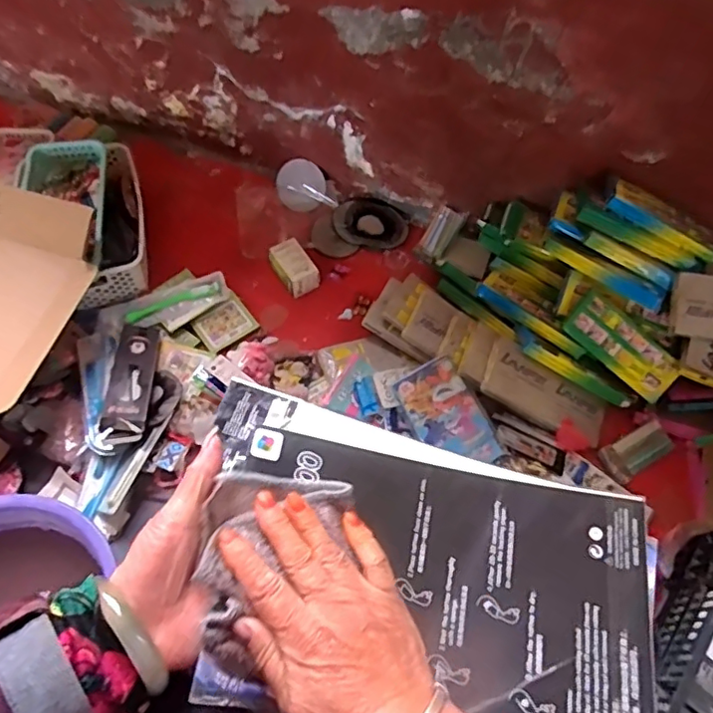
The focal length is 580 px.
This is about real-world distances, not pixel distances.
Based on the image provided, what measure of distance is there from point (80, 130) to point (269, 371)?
63.6 centimetres

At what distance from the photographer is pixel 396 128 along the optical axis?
0.95 m

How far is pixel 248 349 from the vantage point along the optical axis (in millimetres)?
914

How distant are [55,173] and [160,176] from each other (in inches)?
7.07

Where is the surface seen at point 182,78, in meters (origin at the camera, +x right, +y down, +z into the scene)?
(-0.299, -0.479, 0.997)

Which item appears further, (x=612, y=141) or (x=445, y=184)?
(x=445, y=184)

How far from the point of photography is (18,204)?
913 millimetres

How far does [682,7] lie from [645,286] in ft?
1.13

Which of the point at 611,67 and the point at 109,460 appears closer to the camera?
the point at 611,67

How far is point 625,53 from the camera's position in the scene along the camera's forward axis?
0.72m

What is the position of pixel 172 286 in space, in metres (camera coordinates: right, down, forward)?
(-0.306, -0.117, 0.964)

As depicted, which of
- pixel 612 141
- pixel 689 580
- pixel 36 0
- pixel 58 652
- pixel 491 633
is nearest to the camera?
pixel 58 652

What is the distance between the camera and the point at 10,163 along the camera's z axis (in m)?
1.07

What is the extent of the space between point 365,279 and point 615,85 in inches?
18.44

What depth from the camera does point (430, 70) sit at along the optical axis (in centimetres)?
82.1

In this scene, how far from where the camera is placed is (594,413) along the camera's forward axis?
0.90 metres

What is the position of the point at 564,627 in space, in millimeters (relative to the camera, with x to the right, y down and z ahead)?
(131, 171, 366)

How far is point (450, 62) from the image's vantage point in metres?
0.79

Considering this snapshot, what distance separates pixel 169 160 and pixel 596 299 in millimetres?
823

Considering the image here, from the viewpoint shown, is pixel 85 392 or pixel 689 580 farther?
pixel 85 392

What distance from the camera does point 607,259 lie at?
2.776 feet

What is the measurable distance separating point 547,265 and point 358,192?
368mm

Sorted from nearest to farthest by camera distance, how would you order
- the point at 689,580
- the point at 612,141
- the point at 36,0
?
1. the point at 689,580
2. the point at 612,141
3. the point at 36,0
